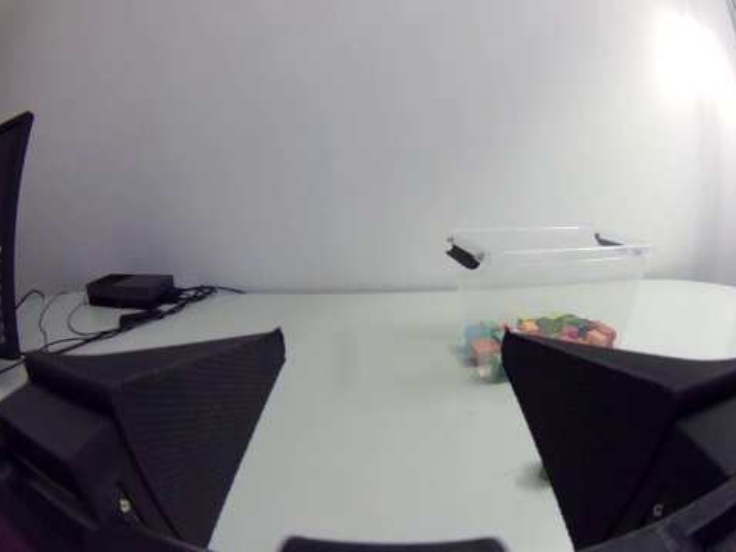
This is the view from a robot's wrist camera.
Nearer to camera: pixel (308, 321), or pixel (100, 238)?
pixel (308, 321)

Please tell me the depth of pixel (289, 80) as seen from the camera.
approx. 27.3 inches

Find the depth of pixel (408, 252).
approx. 31.3 inches

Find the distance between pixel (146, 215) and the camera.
approx. 31.2 inches

